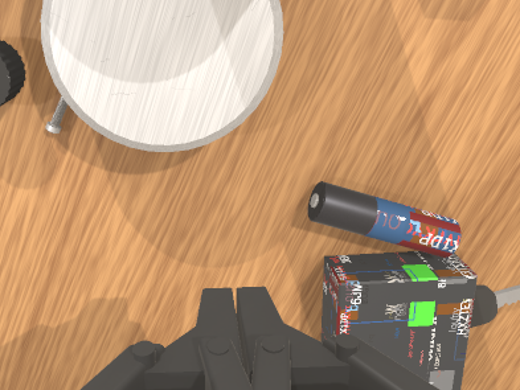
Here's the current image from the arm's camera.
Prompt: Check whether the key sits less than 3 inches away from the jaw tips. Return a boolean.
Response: False

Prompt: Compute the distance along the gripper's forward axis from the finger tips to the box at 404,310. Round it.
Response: 3 inches.

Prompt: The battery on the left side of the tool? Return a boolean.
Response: False

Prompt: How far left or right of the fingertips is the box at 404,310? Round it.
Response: 3 inches right.

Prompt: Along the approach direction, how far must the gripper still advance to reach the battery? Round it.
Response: 3 inches.

